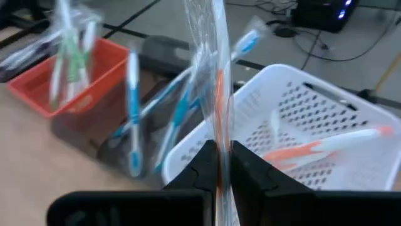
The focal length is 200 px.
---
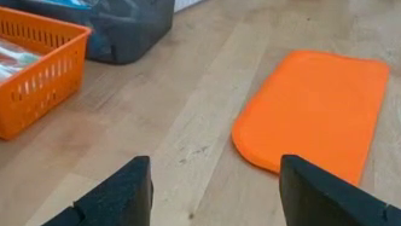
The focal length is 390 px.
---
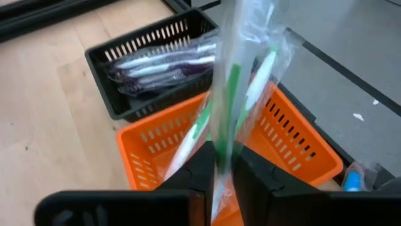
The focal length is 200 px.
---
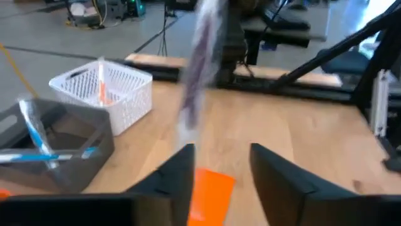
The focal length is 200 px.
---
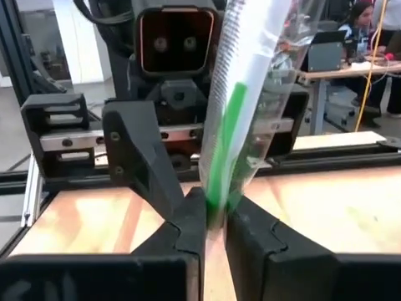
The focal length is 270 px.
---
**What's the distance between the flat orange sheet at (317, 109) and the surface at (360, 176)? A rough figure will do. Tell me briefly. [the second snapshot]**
Close to 3 inches.

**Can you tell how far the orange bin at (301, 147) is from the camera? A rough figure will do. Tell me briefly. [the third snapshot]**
Somewhere near 7 inches.

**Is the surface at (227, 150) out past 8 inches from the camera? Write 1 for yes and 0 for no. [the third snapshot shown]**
0

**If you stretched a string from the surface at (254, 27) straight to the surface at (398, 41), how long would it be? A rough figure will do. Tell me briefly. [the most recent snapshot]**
That's roughly 112 inches.

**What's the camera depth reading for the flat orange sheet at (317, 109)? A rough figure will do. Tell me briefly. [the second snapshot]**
About 13 inches from the camera.

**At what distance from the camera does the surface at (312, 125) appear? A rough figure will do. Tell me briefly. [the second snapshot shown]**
12 inches or so.

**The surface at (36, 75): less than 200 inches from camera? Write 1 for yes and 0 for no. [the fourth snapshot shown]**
1

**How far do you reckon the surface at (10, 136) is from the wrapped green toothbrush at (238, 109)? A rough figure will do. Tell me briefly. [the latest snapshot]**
Looks like 155 inches.

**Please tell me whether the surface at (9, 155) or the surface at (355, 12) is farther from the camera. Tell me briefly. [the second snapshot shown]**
The surface at (355, 12), by depth.

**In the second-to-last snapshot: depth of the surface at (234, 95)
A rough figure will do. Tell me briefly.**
22 inches, roughly.

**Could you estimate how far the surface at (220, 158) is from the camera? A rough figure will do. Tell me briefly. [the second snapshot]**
I'd say 11 inches.

